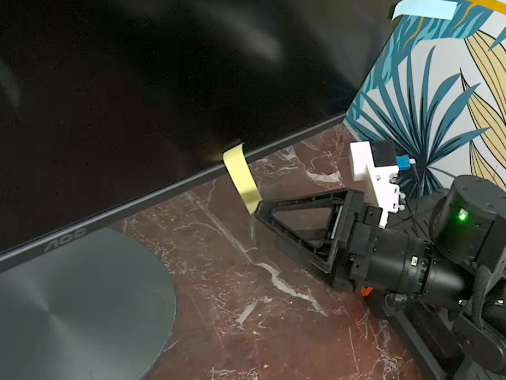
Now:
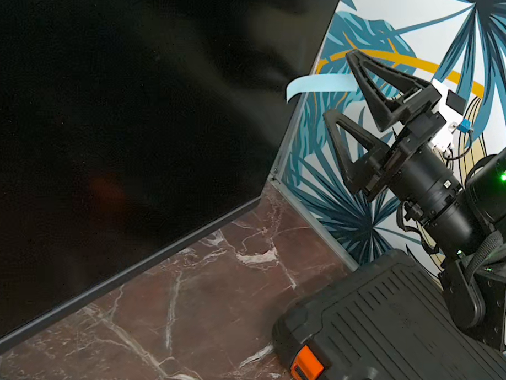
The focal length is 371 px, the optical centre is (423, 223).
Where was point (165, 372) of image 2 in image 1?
[250, 258]
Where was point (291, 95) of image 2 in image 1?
[396, 15]
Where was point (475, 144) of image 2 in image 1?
out of view
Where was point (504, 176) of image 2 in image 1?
moved
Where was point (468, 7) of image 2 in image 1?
out of view
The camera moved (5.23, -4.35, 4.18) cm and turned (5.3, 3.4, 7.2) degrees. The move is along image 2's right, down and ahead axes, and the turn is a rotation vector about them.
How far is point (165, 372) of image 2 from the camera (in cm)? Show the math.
Same point in image 1: (250, 258)
Lens distortion: small, but non-square pixels can throw off triangulation
Estimated depth ≈ 43.3 cm
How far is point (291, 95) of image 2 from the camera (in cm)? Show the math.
Same point in image 1: (396, 15)
Lens distortion: small, but non-square pixels can throw off triangulation
Estimated depth ≈ 34.7 cm
